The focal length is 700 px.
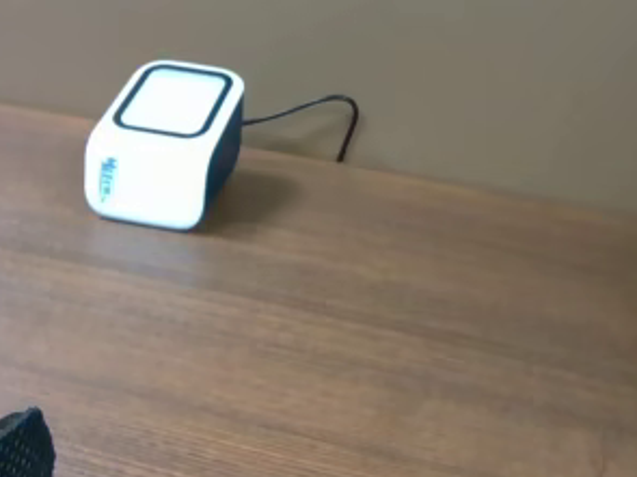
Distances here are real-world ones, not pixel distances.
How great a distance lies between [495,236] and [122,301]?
11.00 inches

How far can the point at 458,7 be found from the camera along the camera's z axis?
55.3 cm

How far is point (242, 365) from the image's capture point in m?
0.392

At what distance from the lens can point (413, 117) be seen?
0.608 meters

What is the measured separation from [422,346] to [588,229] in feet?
0.744

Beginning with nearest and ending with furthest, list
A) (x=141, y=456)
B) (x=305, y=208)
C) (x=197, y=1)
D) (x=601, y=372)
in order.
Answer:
(x=141, y=456) → (x=601, y=372) → (x=305, y=208) → (x=197, y=1)

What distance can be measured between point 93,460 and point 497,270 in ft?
0.958

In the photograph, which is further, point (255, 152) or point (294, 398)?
point (255, 152)

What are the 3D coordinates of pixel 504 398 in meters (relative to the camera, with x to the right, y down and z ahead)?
(0.102, 0.087, 0.381)

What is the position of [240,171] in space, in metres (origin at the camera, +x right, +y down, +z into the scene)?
(-0.065, -0.058, 0.611)

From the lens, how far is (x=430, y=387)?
38.5 cm

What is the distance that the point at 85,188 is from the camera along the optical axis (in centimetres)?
56.1

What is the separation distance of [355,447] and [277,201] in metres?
0.262

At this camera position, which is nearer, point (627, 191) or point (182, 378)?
point (182, 378)

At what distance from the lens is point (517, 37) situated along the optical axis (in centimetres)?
55.1

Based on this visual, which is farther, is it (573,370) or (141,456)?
(573,370)

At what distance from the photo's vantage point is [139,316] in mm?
426

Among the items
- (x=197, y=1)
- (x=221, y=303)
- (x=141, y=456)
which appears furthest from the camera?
(x=197, y=1)

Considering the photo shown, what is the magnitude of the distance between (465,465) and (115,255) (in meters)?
0.267

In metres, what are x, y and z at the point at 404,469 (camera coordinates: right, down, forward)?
(0.042, 0.108, 0.334)

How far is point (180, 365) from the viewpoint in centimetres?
39.0

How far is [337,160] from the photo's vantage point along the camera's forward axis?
0.647 m

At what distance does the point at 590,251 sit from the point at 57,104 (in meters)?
0.513
